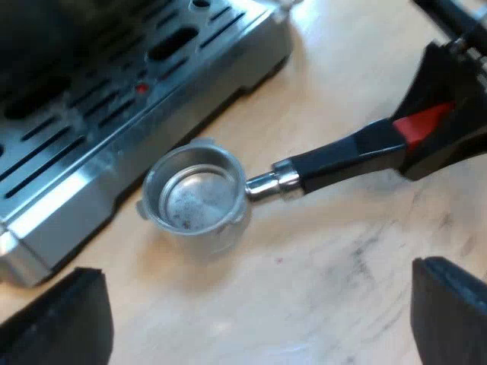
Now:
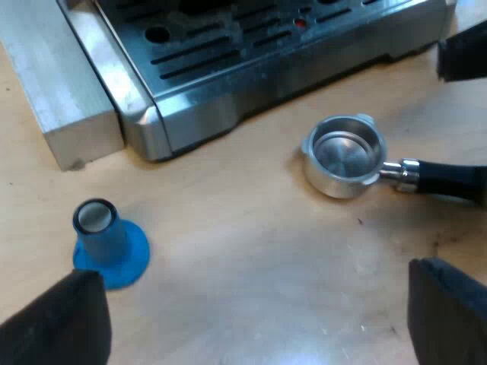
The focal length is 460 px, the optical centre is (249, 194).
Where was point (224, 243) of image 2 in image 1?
[143, 344]
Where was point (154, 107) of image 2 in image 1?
[7, 232]
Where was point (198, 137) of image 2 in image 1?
[75, 240]
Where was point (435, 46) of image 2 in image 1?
[288, 60]
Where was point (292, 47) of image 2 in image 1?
[141, 114]
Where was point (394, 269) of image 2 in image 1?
[327, 296]
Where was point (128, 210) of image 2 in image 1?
hidden
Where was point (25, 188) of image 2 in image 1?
out of view
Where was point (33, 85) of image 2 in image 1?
out of view
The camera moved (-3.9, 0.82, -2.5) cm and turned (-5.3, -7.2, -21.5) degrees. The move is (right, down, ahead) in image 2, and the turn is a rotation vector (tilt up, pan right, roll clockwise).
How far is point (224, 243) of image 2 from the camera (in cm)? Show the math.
Same point in image 1: (143, 344)
Lens distortion: small
Corrected for the turn = (143, 344) rotated by (5.3, 7.2, 21.5) degrees = (166, 260)
Parallax in x = 166 - 224 = -58 px
Pixels from centre = 166 - 249 = -83 px
Depth = (focal length · move right - pixels from centre · move ahead) / parallax = (460 · (-3.9) - (-83) · (-2.5)) / (-58) = (-1794 - 207.5) / (-58) = -2001.5 / (-58) = 34.5 cm
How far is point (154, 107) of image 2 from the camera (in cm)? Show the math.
Same point in image 1: (7, 232)
Lens distortion: small
Corrected for the turn = (7, 232) rotated by (5.3, 7.2, 21.5) degrees = (85, 113)
Parallax in x = 85 - 154 = -69 px
Pixels from centre = 85 - 249 = -164 px
Depth = (focal length · move right - pixels from centre · move ahead) / parallax = (460 · (-3.9) - (-164) · (-2.5)) / (-69) = (-1794 - 410) / (-69) = -2204 / (-69) = 31.9 cm
